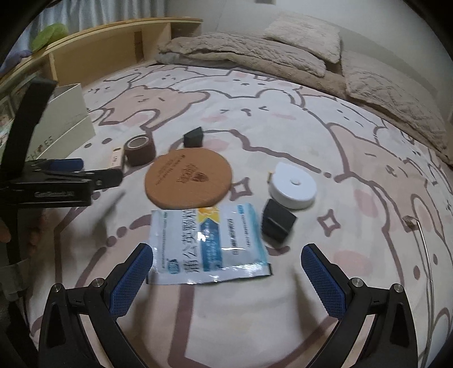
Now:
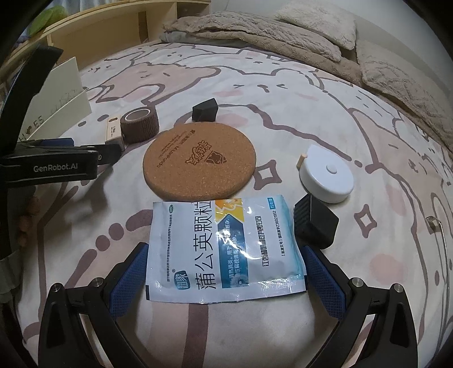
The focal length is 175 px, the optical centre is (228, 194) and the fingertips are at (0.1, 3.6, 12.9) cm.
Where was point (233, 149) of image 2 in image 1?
[214, 169]
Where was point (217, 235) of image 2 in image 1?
[199, 233]
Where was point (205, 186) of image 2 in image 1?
[191, 198]
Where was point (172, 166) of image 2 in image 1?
[167, 184]
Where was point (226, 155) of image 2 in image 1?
[208, 175]
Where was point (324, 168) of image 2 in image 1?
[288, 181]
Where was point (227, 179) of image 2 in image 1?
[208, 193]
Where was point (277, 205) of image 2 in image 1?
[245, 211]
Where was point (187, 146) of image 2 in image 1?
[178, 168]
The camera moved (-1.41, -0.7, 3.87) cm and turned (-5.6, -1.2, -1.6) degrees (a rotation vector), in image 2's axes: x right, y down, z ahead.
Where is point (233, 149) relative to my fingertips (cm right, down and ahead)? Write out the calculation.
Same point in image 1: (214, 169)
Lens distortion: small
With the camera's turn undone = (214, 169) rotated by (5.6, 1.2, 1.6) degrees = (218, 151)
Disparity in x = 218 − 233 = -15 px
Pixels from centre = 218 − 228 = -10 px
Depth = (focal length × move right − pixels from centre × move ahead) ÷ disparity = (175 × (-1.41) − (-10) × 3.87) ÷ (-15) = (-246.75 − (-38.7)) ÷ (-15) = -208.05 ÷ (-15) = 13.9 cm
Right of the camera = (x − centre x) × depth ÷ focal length = (233 − 228) × 13.9 ÷ 175 = 0.4 cm
Down from the camera = (y − centre y) × depth ÷ focal length = (149 − 194) × 13.9 ÷ 175 = -3.6 cm
From the fingertips = (right, down, depth) − fingertips = (0.4, -3.6, 13.9) − (0.1, 3.6, 12.9) = (0.3, -7.2, 1.0) cm
Would closing now pinch that exact spot? no
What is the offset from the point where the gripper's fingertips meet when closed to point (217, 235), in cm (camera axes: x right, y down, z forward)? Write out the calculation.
Same point in image 1: (199, 233)
Lens distortion: small
With the camera's turn undone = (199, 233) rotated by (5.6, 1.2, 1.6) degrees = (202, 215)
Disparity in y = 215 − 235 = -20 px
Pixels from centre = 215 − 194 = 21 px
Depth = (focal length × move down − pixels from centre × move ahead) ÷ disparity = (175 × (-0.7) − 21 × 3.87) ÷ (-20) = (-122.5 − 81.27) ÷ (-20) = -203.77 ÷ (-20) = 10.2 cm
Right of the camera = (x − centre x) × depth ÷ focal length = (217 − 228) × 10.2 ÷ 175 = -0.6 cm
Down from the camera = (y − centre y) × depth ÷ focal length = (235 − 194) × 10.2 ÷ 175 = 2.4 cm
From the fingertips = (right, down, depth) − fingertips = (-0.6, 2.4, 10.2) − (0.1, 3.6, 12.9) = (-0.7, -1.2, -2.7) cm
Would closing now pinch that exact spot? no
